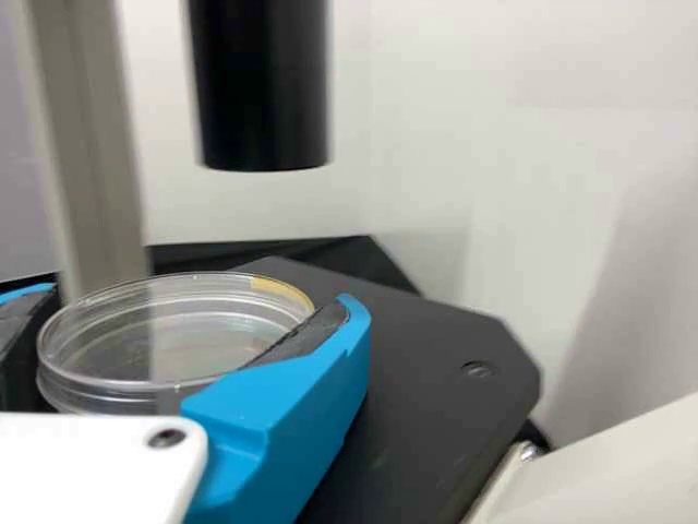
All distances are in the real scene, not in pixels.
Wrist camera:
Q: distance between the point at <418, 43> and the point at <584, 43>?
Approximately 0.299 meters.

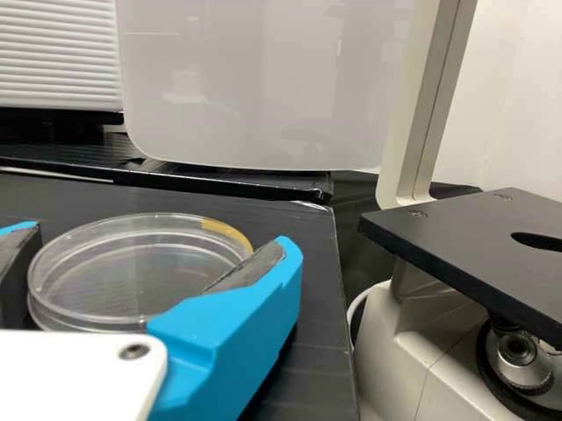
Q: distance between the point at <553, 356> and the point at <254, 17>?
Approximately 0.310 meters.

